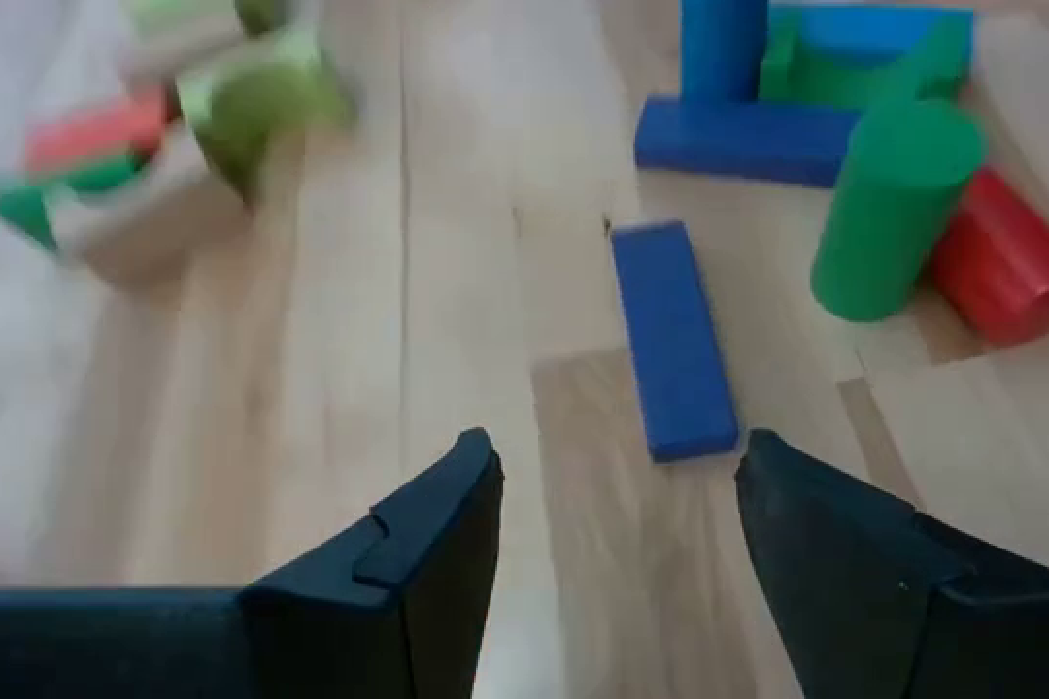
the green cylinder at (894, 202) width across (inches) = 1.1
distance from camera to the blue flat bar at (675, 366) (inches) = 7.1
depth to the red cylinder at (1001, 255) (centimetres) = 16.7
